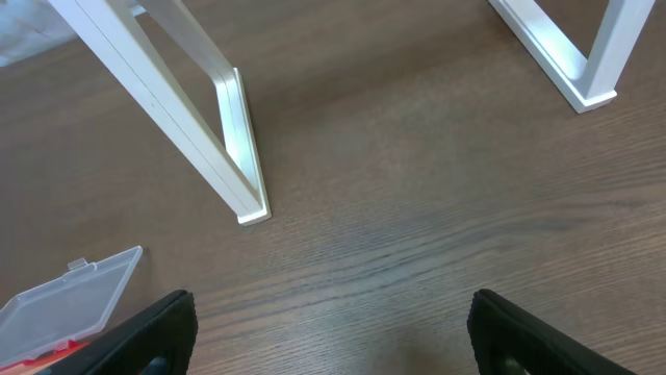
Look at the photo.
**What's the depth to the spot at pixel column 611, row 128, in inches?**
10 in.

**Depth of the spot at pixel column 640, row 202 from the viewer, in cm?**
23 cm.

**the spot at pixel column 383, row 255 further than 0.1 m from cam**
Yes.

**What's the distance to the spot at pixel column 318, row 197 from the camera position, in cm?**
29 cm.

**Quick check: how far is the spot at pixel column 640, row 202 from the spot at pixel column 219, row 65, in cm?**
35 cm.

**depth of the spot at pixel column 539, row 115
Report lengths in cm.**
28 cm.

